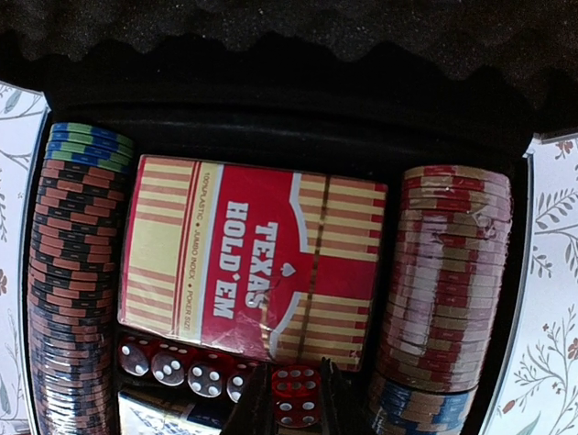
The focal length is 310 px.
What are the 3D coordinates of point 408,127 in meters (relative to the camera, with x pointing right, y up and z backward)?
(0.035, 0.027, -0.085)

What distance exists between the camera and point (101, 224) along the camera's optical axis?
0.326ft

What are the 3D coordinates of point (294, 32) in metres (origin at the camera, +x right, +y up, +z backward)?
(0.001, 0.049, -0.073)

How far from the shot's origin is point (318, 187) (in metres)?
0.101

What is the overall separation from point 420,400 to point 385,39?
0.104 metres

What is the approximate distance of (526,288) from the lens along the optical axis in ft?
0.280

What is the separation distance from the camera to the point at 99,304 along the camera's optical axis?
0.100 m

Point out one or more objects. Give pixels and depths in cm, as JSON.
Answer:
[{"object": "tan-red card pack", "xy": [255, 259], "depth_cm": 10.0}]

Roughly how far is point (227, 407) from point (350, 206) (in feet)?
0.294

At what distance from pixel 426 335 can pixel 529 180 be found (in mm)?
66

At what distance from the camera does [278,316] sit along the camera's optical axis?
0.099 metres

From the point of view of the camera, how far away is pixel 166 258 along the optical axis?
0.337ft

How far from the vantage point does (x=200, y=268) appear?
0.102 meters

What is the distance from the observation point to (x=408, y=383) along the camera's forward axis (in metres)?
0.080

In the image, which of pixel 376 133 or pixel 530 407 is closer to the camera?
pixel 376 133

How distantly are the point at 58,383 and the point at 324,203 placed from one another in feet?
0.402

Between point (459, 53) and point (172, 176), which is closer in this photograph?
point (459, 53)

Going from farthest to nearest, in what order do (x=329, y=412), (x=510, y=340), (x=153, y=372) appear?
(x=153, y=372), (x=510, y=340), (x=329, y=412)
